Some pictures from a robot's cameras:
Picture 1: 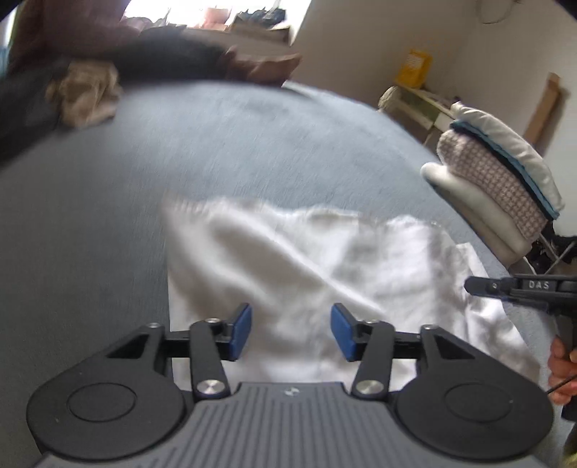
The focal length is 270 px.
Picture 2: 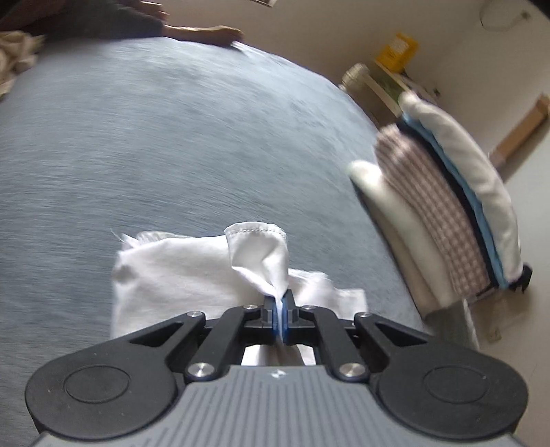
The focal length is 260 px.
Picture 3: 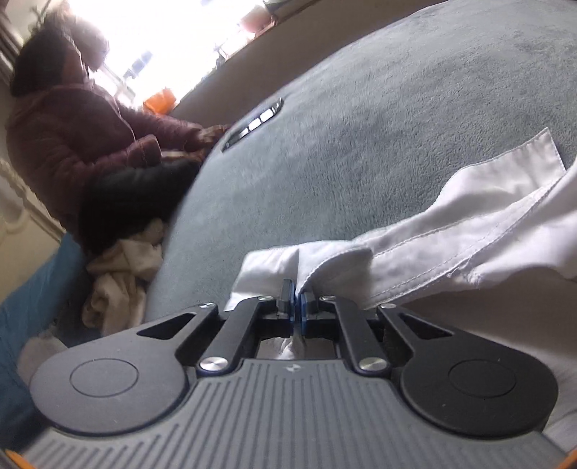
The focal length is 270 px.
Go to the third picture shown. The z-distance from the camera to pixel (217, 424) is 0.040 m.
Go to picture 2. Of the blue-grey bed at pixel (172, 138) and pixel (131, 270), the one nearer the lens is pixel (131, 270).
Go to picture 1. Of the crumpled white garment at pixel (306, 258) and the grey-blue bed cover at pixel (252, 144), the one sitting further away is the grey-blue bed cover.
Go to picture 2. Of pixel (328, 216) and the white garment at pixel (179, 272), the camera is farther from pixel (328, 216).
